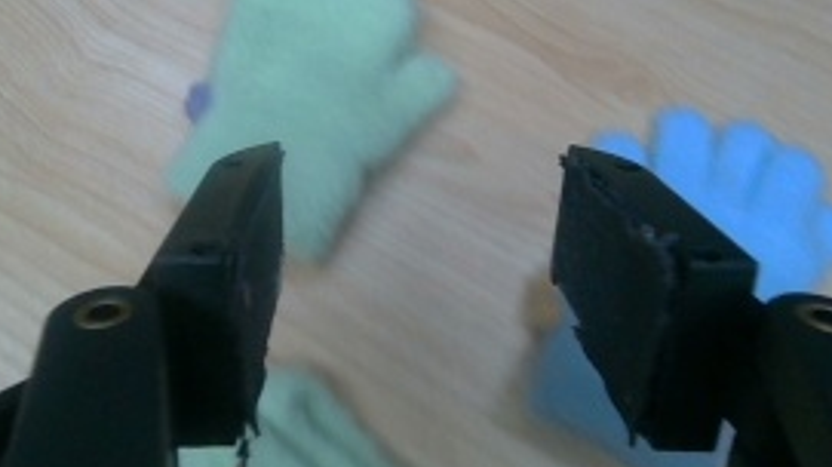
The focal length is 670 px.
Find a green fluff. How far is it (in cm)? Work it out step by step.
Position in the image: (326, 81)
Edges: (220, 47), (403, 141)
Apparent size = sqrt((403 - 220)**2 + (141 - 47)**2) = 206 px
Real size ~ 7.2 cm
Distance from the camera = focal length * real size / apparent size = 670 * 7.2 / 206 = 23.4 cm
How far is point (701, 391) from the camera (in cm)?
7.6
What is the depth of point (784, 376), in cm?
6.2
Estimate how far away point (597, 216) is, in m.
0.089
